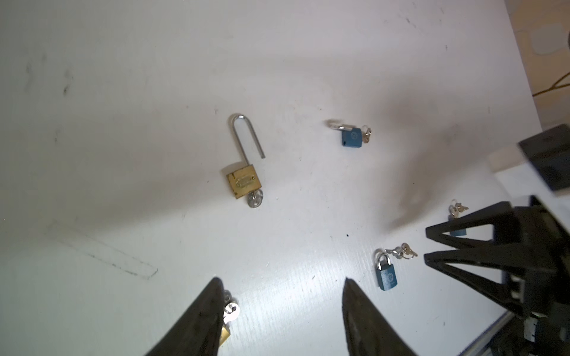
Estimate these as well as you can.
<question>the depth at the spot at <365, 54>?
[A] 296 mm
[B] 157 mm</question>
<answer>A</answer>
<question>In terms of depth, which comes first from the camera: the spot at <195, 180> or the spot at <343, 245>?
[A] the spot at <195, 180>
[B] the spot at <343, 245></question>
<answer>A</answer>
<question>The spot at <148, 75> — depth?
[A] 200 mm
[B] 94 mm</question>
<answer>A</answer>
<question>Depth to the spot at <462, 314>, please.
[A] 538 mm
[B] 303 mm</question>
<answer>B</answer>
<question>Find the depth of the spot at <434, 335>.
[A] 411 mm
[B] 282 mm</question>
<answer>B</answer>
